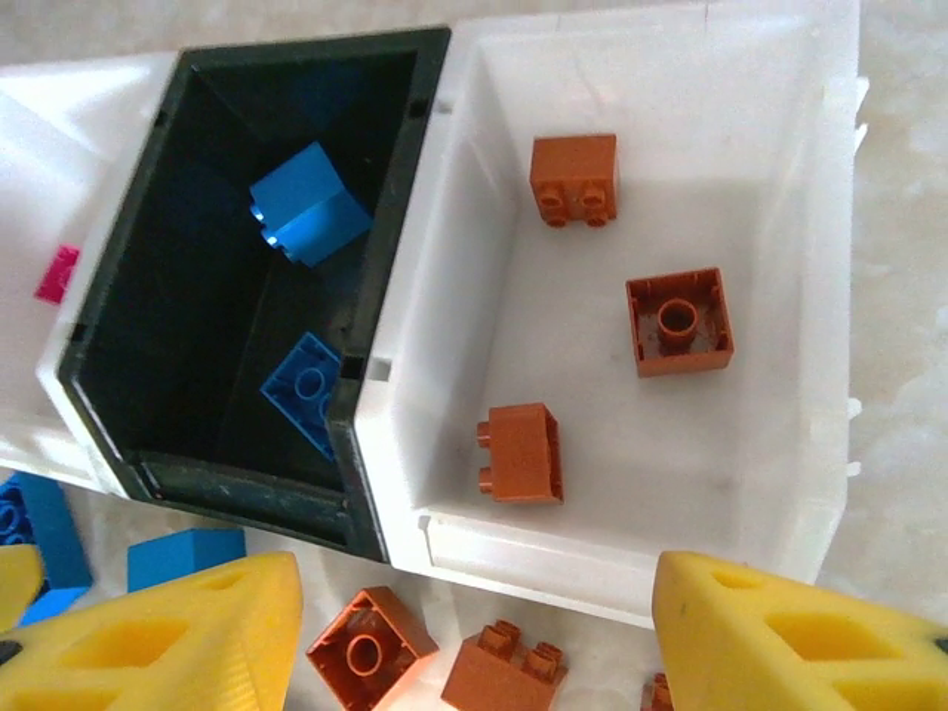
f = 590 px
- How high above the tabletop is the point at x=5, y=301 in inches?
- 1.5 inches.
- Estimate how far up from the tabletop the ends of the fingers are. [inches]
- 5.0 inches.
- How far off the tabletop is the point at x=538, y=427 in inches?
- 1.3 inches.
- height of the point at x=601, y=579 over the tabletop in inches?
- 1.6 inches.
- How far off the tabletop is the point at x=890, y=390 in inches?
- 0.0 inches.
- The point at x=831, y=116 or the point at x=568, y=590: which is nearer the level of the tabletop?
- The point at x=568, y=590.
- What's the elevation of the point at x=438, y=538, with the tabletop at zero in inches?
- 1.8 inches.
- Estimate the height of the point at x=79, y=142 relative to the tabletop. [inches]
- 1.5 inches.
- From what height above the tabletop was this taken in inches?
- 8.8 inches.
